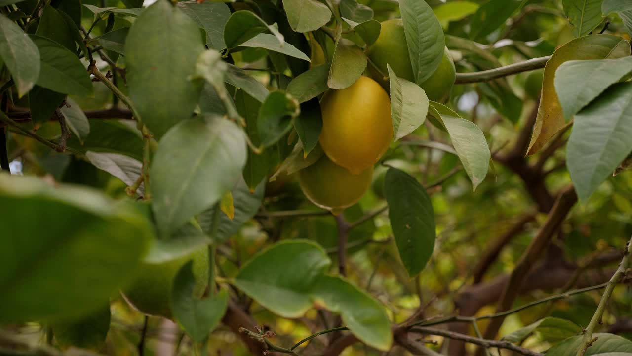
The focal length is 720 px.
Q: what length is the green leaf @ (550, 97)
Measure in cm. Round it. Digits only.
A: 11
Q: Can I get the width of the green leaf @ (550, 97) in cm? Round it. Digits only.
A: 5
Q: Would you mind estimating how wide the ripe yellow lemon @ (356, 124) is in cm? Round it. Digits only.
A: 5
